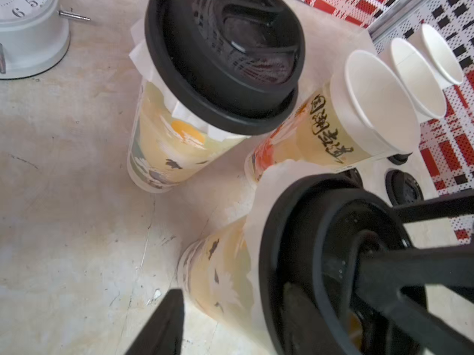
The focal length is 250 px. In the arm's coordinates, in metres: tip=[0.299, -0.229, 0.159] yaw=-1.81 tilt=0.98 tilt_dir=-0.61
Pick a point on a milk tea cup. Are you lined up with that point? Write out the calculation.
Milk tea cup: at (218, 270)
Spot straight below the gripper: (146, 286)
Offset right in the picture ≈ 0.014 m
Offset up in the picture ≈ 0.011 m
Picture right, in the arm's axes = (cos(yaw), sin(yaw)) = (cos(-1.81), sin(-1.81)) = (-0.237, -0.972)
Picture up, in the arm's axes = (-sin(yaw), cos(yaw)) = (0.972, -0.237)
Move = offset right · picture right + offset up · picture up = 0.014 · (-0.237, -0.972) + 0.011 · (0.972, -0.237) = (0.007, -0.016) m
Goal = tip + move = (0.299, -0.229) + (0.007, -0.016) = (0.306, -0.245) m
Distance to move = √(0.007² + (-0.016)²) = 0.017 m
Lined up (within 0.02 m)? 0.017 < 0.02, so yes
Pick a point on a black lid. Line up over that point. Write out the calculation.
Black lid: at (316, 231)
Spot straight below the gripper: (146, 286)
Offset right in the picture ≈ 0.021 m
Offset up in the picture ≈ 0.023 m
Picture right, in the arm's axes = (cos(yaw), sin(yaw)) = (cos(-1.81), sin(-1.81)) = (-0.237, -0.972)
Picture up, in the arm's axes = (-sin(yaw), cos(yaw)) = (0.972, -0.237)
Move = offset right · picture right + offset up · picture up = 0.021 · (-0.237, -0.972) + 0.023 · (0.972, -0.237) = (0.017, -0.026) m
Goal = tip + move = (0.299, -0.229) + (0.017, -0.026) = (0.316, -0.255) m
Distance to move = √(0.017² + (-0.026)²) = 0.031 m
Lined up before moving (within 0.02 m)? 0.031 ≥ 0.02, so no
